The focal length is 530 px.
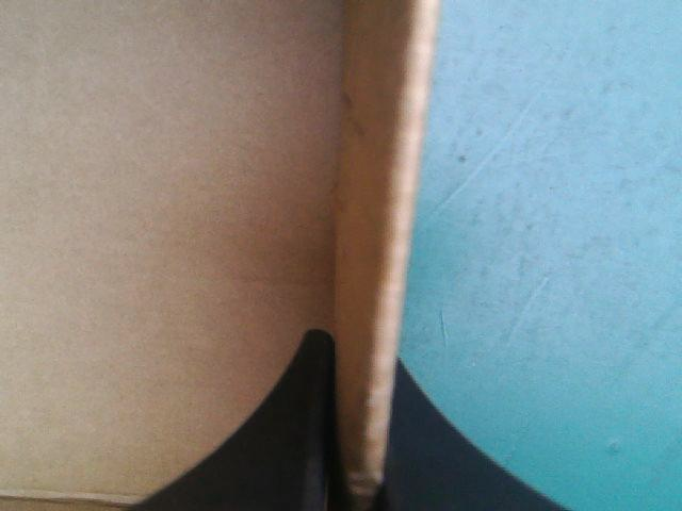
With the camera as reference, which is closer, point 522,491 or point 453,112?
point 522,491

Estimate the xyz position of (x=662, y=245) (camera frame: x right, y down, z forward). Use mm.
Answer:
(100, 4, 165)

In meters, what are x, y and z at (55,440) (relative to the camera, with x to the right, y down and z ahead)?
(-0.092, 0.068, 0.173)

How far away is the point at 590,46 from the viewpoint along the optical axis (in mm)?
152

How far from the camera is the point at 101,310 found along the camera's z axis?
0.537 ft

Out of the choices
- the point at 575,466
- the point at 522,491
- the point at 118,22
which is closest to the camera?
the point at 522,491

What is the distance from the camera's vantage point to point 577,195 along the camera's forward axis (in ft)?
0.530

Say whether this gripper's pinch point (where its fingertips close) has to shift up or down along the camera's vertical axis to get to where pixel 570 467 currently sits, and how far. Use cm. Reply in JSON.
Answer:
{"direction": "down", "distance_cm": 4.9}

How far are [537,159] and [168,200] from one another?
11.1 cm

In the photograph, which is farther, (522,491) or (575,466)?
(575,466)

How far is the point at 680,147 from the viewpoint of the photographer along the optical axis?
15.9 cm

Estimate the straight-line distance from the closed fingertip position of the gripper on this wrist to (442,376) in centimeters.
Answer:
6.4

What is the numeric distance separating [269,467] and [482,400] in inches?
4.93

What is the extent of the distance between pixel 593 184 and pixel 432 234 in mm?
50

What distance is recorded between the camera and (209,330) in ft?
0.542

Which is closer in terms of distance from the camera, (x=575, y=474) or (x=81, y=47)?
(x=81, y=47)

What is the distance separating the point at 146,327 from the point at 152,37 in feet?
0.283

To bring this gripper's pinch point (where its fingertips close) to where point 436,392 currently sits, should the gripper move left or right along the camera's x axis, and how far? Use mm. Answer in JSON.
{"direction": "right", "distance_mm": 31}

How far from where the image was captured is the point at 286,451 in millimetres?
72

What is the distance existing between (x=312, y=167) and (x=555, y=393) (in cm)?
11.0

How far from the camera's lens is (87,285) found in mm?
162

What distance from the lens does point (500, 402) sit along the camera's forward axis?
0.177 metres

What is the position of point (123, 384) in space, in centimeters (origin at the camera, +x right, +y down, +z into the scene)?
(-6.9, 4.9, 16.9)

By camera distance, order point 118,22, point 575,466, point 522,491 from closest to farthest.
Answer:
point 522,491
point 118,22
point 575,466

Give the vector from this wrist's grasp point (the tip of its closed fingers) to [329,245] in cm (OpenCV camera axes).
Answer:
(-0.4, -2.8, 3.7)

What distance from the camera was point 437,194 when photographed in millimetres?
161

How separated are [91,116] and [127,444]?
0.105m
